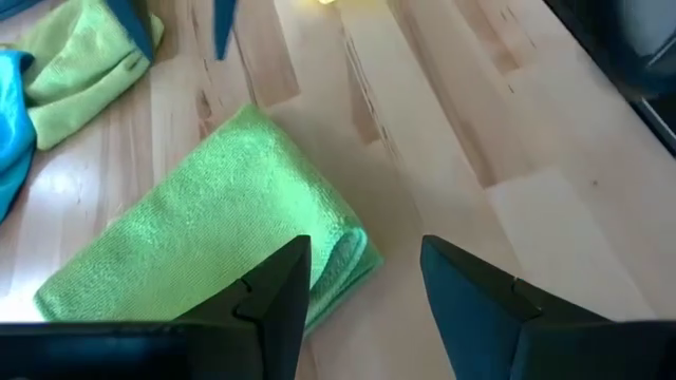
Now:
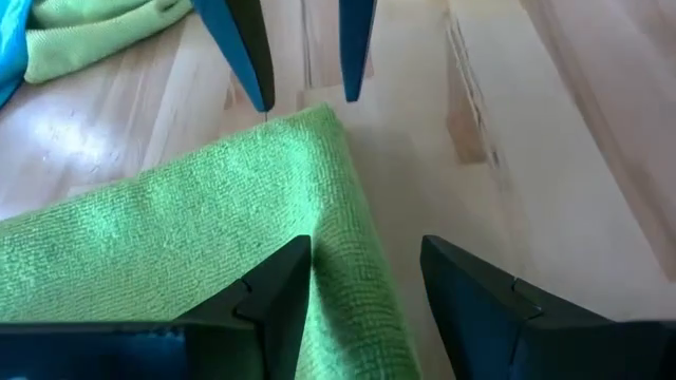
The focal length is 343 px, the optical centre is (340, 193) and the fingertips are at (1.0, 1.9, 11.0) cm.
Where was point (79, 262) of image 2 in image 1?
[139, 256]
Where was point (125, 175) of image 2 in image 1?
[143, 196]
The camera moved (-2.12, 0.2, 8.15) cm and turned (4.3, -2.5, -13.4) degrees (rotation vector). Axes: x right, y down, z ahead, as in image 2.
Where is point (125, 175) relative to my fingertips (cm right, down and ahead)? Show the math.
Same point in image 1: (143, 196)
Lens distortion: small
Corrected for the turn = (143, 196) rotated by (-4.3, 2.5, 13.4) degrees = (164, 178)
Parallax in x = 164 - 125 = 39 px
Pixels from centre = 164 - 340 = -176 px
Depth = (focal length * move right - pixels from centre * move ahead) / parallax = (343 * (-2.12) - (-176) * 8.15) / 39 = (-727.16 - (-1434.4)) / 39 = 707.24 / 39 = 18.1 cm
Right of the camera = (x - centre x) * depth / focal length = (125 - 340) * 18.1 / 343 = -11.3 cm
Down from the camera = (y - centre y) * depth / focal length = (175 - 193) * 18.1 / 343 = -0.9 cm
From the fingertips = (right, down, depth) - fingertips = (-11.3, -0.9, 18.1) - (1.0, 1.9, 11.0) = (-12.3, -2.8, 7.1) cm
Between the fingers? no
